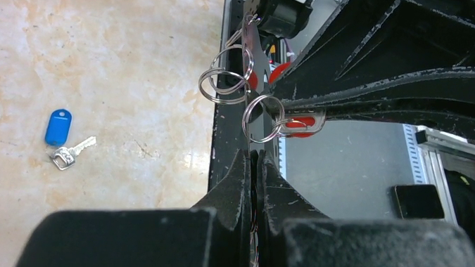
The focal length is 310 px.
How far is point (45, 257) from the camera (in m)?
0.03
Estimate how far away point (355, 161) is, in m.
0.59
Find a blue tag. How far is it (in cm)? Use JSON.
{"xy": [60, 119], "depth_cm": 36.2}
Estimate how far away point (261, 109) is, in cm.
14.8
